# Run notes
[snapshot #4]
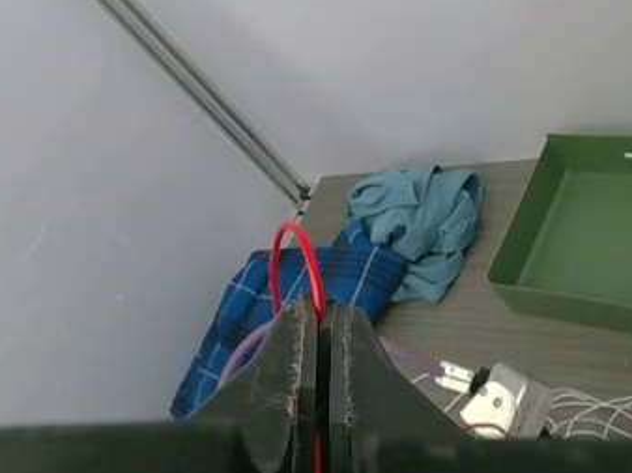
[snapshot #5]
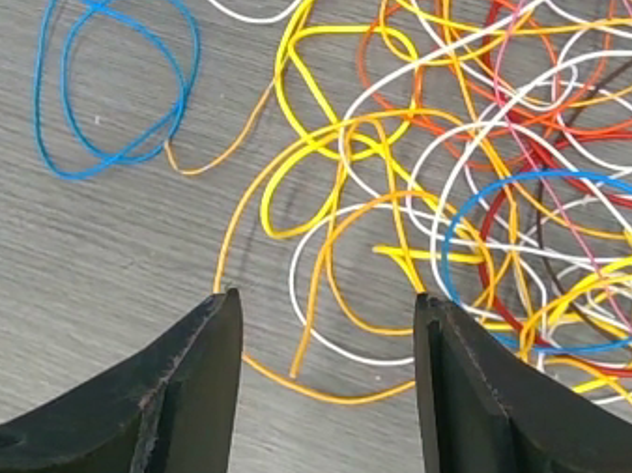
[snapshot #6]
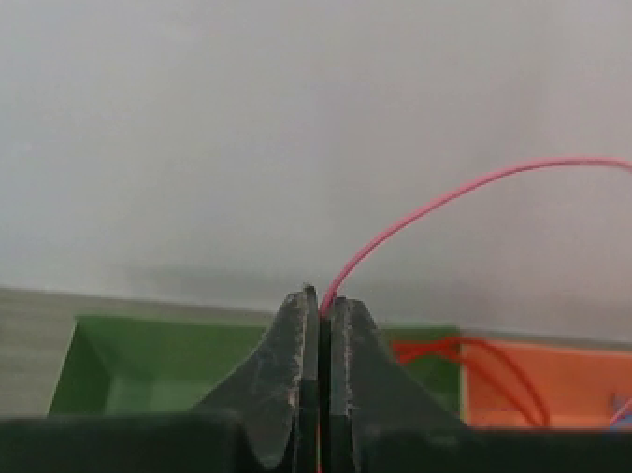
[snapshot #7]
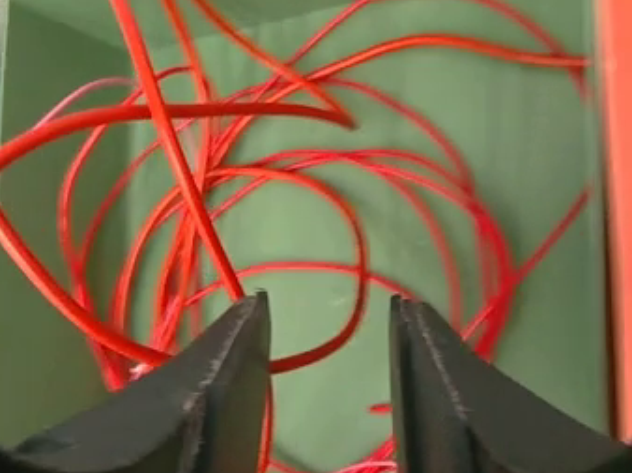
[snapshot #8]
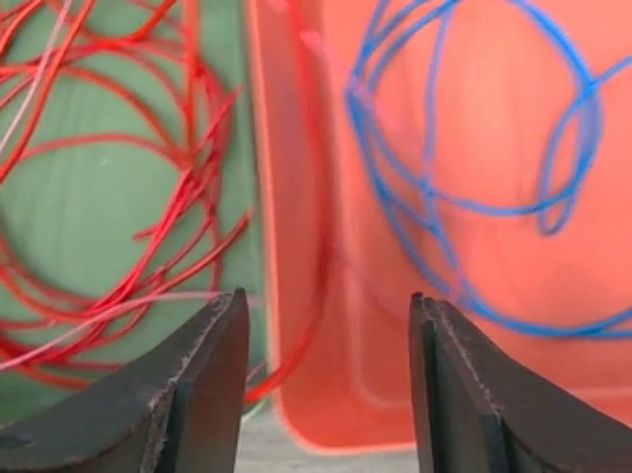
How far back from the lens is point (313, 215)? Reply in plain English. Approximately 9.1 inches.
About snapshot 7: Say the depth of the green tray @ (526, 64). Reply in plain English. It's about 8.0 inches away.
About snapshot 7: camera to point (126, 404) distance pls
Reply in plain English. Approximately 3.6 inches.
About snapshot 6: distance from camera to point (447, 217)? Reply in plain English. Its depth is about 13.1 inches.
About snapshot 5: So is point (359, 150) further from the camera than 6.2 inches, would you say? Yes
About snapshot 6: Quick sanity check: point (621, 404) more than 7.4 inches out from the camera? Yes
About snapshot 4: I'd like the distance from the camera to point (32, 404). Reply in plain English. Around 34.3 inches.
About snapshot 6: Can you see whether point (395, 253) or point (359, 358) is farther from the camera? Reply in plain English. Point (395, 253) is deeper.
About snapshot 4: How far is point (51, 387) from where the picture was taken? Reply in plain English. 34.9 inches.
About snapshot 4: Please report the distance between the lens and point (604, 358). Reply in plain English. Its depth is about 27.2 inches.
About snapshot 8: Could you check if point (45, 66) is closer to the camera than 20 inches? Yes
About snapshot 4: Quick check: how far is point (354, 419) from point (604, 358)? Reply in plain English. My estimate is 26.5 inches.
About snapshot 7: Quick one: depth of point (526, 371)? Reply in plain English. Around 7.7 inches.
